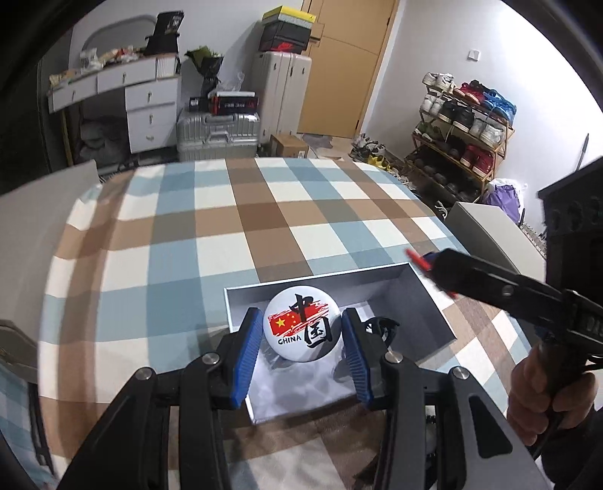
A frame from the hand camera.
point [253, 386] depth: 17.1 cm
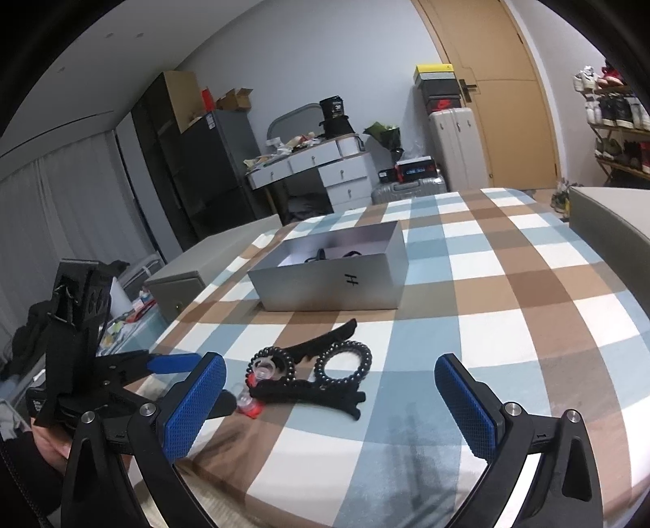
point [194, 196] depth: 220.5 cm
